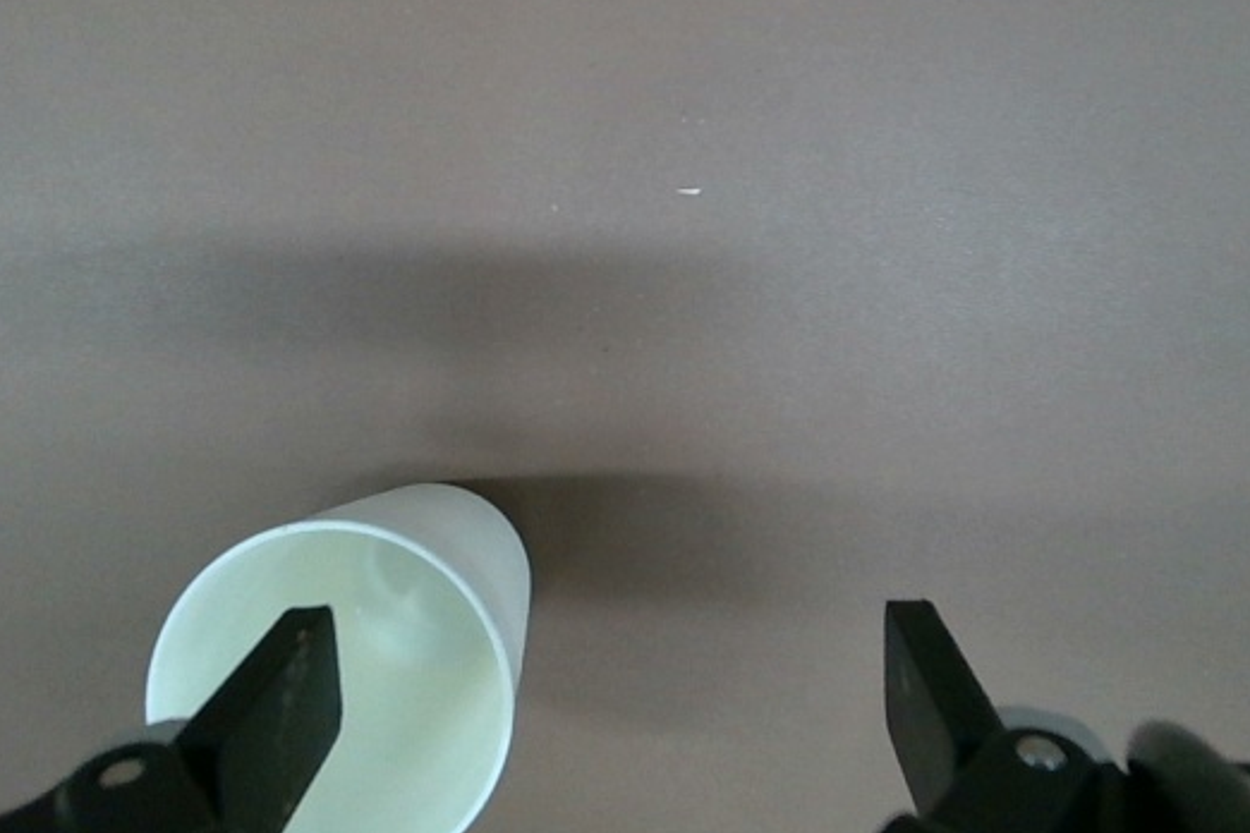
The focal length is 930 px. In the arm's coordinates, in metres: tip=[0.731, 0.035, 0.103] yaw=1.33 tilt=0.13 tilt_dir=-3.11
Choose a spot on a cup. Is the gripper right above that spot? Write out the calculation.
Cup: at (422, 551)
Spot straight below the gripper: (644, 490)
Gap right in the picture ~ -0.042 m
Gap up in the picture ~ 0.004 m
Picture right, in the arm's axes = (cos(yaw), sin(yaw)) = (cos(1.33), sin(1.33)) = (0.238, 0.971)
Picture up, in the arm's axes = (-sin(yaw), cos(yaw)) = (-0.971, 0.238)
Move = gap right * picture right + gap up * picture up = -0.042 * (0.238, 0.971) + 0.004 * (-0.971, 0.238) = (-0.014, -0.040) m
Goal = tip + move = (0.731, 0.035) + (-0.014, -0.040) = (0.717, -0.005) m
Distance to move = sqrt((-0.014)**2 + (-0.040)**2) = 0.042 m
Lined up (within 0.02 m)? 0.042 >= 0.02, so no
